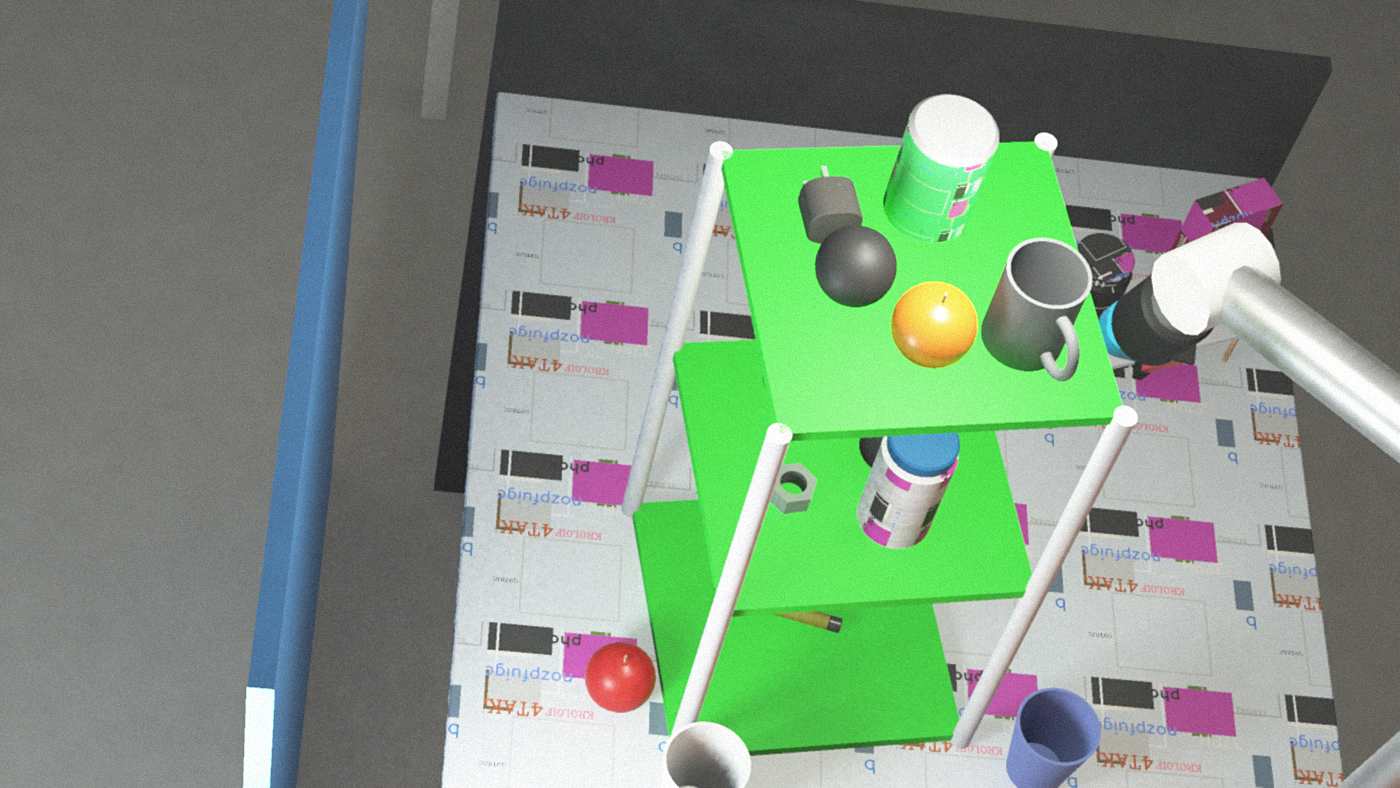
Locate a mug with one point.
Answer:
[1038, 308]

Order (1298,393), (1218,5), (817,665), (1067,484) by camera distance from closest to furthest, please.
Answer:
(817,665) < (1067,484) < (1298,393) < (1218,5)

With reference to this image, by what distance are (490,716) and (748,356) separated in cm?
42.7

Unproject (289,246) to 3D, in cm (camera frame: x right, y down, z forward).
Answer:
(-58.9, -21.2, 387.9)

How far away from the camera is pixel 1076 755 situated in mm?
2596

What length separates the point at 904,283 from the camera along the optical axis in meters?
2.205

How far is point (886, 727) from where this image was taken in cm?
261.3

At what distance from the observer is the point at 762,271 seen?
7.184ft

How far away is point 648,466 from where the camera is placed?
264.1 centimetres

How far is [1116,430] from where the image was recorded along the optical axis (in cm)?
216.7

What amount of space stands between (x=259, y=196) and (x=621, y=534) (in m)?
1.406

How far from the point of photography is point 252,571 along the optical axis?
11.722 feet

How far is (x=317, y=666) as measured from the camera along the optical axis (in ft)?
11.513

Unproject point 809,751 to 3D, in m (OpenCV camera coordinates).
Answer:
(0.105, 0.344, 2.599)

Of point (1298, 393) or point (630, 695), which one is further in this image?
point (1298, 393)

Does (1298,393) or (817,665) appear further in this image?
(1298,393)

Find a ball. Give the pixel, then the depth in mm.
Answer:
[855, 266], 2132 mm

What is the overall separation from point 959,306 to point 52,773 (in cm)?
169.5

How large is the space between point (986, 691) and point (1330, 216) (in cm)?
191.7
